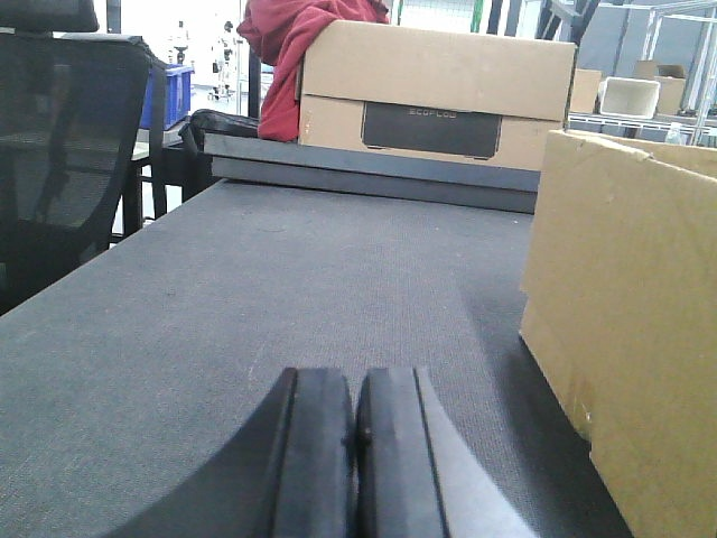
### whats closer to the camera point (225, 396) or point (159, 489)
point (159, 489)

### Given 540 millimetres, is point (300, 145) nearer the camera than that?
no

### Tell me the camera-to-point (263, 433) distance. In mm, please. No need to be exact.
84 millimetres

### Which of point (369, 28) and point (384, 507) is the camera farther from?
point (369, 28)

